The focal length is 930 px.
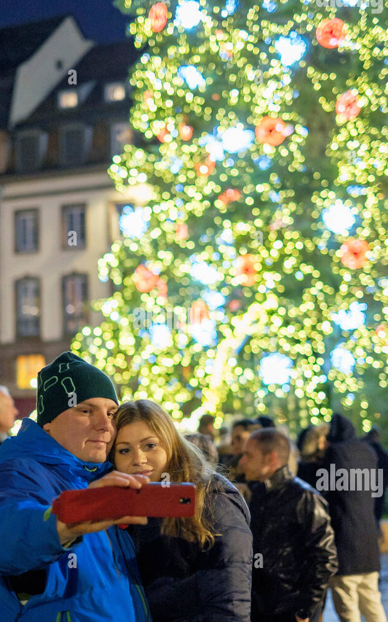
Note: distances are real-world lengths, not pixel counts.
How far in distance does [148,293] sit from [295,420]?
3.55m

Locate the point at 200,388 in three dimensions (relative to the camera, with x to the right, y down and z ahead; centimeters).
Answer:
(10, 112, 1342)

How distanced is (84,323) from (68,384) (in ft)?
104

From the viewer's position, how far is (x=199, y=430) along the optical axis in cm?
893

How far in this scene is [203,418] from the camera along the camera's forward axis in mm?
9003

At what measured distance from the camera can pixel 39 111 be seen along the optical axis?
124ft

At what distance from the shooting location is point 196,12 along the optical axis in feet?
40.4

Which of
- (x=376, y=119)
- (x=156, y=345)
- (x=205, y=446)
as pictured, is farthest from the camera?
(x=156, y=345)

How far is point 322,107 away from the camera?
13.3m

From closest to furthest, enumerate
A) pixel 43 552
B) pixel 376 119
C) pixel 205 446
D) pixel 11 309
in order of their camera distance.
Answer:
pixel 43 552 → pixel 205 446 → pixel 376 119 → pixel 11 309

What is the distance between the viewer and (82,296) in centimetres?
3482

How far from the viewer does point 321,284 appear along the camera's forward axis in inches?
505

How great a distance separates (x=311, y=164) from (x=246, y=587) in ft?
35.0

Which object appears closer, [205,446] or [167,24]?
[205,446]

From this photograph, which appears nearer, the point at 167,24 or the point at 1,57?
the point at 167,24

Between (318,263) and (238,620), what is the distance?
416 inches

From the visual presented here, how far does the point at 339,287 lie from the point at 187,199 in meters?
2.84

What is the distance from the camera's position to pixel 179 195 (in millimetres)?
14529

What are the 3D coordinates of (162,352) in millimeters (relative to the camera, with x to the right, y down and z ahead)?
(-459, 616, 13799)

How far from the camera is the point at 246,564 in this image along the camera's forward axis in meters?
2.76

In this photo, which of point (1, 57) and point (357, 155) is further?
point (1, 57)

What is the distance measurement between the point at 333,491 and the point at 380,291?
7.08m

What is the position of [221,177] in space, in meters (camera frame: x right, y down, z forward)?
(0.41, -2.00, 14.09)
